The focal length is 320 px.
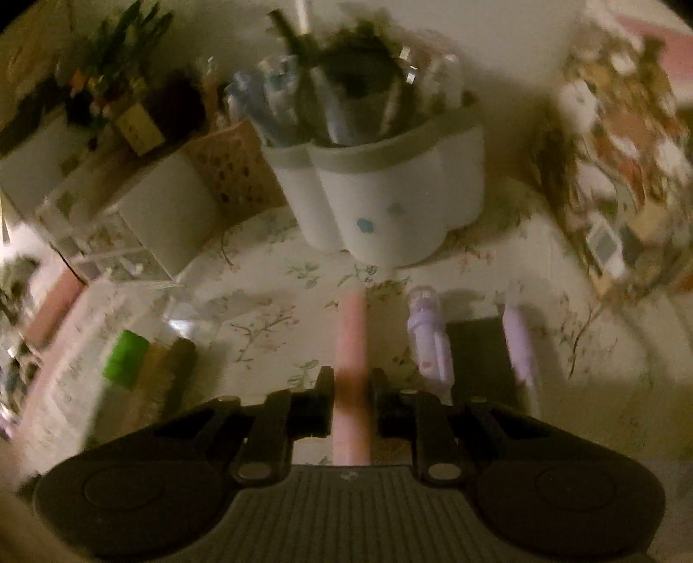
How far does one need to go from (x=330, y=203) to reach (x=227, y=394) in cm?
13.6

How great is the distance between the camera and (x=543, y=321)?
6.29 inches

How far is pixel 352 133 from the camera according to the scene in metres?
0.161

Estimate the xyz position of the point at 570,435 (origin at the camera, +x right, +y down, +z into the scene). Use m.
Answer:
(0.054, 0.033, 0.061)

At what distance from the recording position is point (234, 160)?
0.880 feet

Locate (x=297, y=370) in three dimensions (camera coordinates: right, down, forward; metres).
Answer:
(-0.030, 0.040, 0.185)

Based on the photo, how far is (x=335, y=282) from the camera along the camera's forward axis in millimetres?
222

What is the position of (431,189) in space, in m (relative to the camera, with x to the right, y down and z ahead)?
(0.046, -0.062, 0.170)

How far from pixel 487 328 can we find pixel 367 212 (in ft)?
0.305

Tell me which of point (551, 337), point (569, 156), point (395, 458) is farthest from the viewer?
point (569, 156)

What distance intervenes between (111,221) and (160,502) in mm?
275

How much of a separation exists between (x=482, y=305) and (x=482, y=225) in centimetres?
7.1

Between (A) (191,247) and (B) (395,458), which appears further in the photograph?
(A) (191,247)

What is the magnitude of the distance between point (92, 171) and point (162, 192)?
0.092 metres

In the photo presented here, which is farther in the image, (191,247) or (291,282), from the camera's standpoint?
(191,247)

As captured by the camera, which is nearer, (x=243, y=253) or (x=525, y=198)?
(x=525, y=198)

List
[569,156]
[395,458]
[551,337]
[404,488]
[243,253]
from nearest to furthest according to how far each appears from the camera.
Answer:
[404,488], [395,458], [551,337], [569,156], [243,253]

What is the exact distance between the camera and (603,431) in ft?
0.361

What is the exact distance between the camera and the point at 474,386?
0.490ft

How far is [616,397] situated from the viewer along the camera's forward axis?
0.116 meters

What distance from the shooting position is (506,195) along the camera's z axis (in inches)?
8.36

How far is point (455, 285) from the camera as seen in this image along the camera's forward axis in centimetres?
19.2

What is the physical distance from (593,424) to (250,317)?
222 mm
